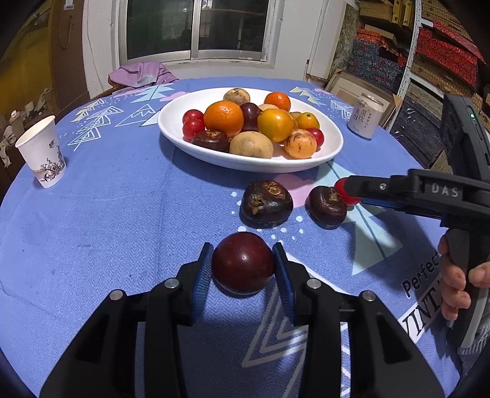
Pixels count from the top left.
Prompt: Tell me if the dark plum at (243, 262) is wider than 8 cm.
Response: nope

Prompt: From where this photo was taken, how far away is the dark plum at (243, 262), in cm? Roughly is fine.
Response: roughly 10 cm

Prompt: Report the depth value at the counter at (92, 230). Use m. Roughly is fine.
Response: roughly 0.13 m

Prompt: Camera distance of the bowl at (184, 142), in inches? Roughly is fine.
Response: roughly 6 in

